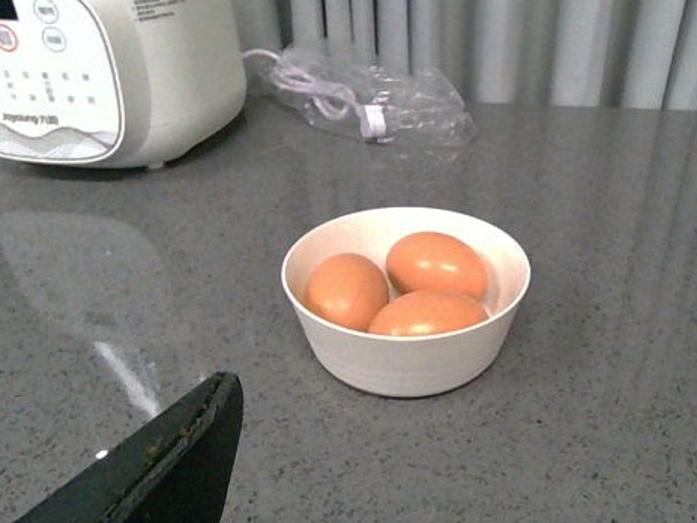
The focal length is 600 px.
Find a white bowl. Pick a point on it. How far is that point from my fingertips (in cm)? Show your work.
Where the fingertips would meet: at (473, 392), depth ~ 10.0 cm
White bowl: at (380, 364), depth ~ 25.3 cm
Forward = object depth - fingertip depth = 25.3 - 10.0 = 15.3 cm
Right of the fingertips ~ -2.7 cm
Down from the fingertips ~ 2.2 cm
Distance = sqrt(forward**2 + right**2 + down**2) = sqrt(15.3**2 + (-2.7)**2 + 2.2**2) = 15.7 cm
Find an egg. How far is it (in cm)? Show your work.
Position in the image: (427, 311)
Edges: (373, 319), (482, 305)
Apparent size = sqrt((482 - 373)**2 + (319 - 305)**2) = 110 px
Real size ~ 5.0 cm
Depth = focal length * real size / apparent size = 600 * 5.0 / 110 = 27.3 cm
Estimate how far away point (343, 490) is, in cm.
23.1
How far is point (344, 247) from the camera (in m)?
0.32
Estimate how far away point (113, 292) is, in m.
0.35
